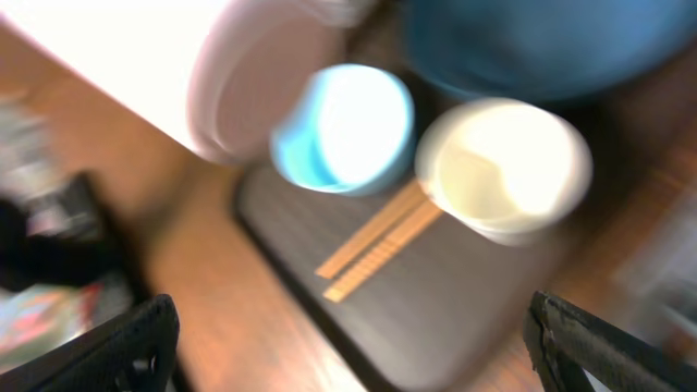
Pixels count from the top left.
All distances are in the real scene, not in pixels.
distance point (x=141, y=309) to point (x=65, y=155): 73.2 centimeters
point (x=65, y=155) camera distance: 63.8 centimeters
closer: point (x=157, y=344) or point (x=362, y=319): point (x=157, y=344)
